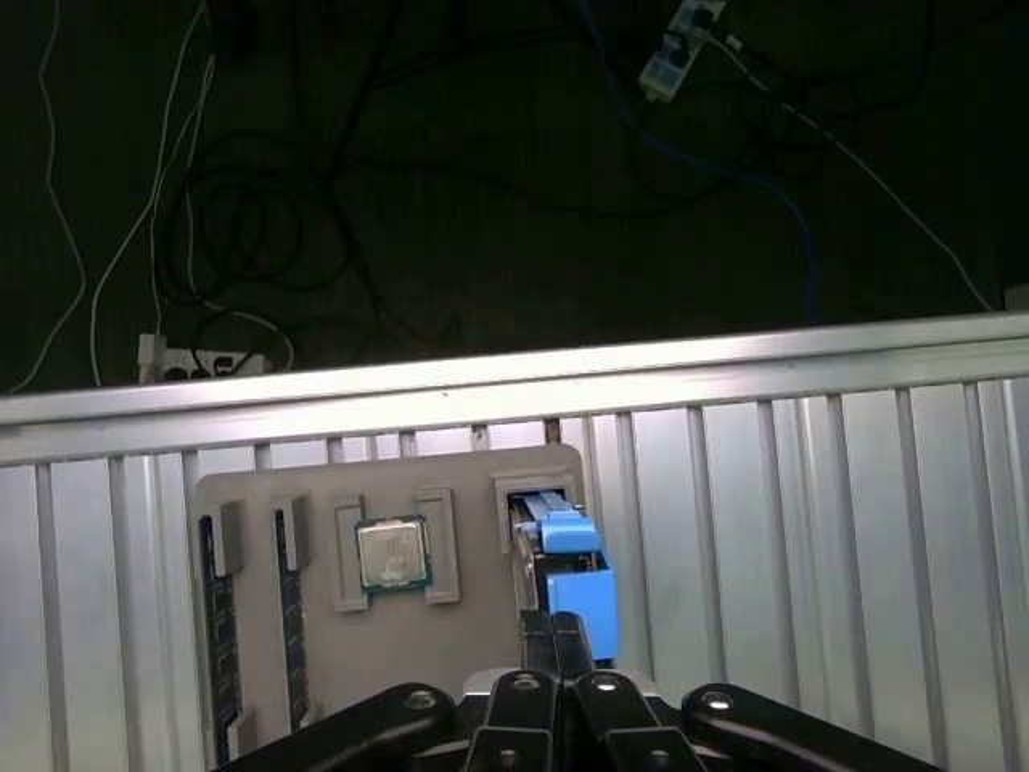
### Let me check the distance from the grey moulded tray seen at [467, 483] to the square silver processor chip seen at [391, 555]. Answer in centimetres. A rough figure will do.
5 cm.

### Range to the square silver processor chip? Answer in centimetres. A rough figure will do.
33 cm.

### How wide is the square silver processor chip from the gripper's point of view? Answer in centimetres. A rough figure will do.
4 cm.

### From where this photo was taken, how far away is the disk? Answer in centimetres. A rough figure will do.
19 cm.

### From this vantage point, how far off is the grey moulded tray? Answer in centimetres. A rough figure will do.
34 cm.

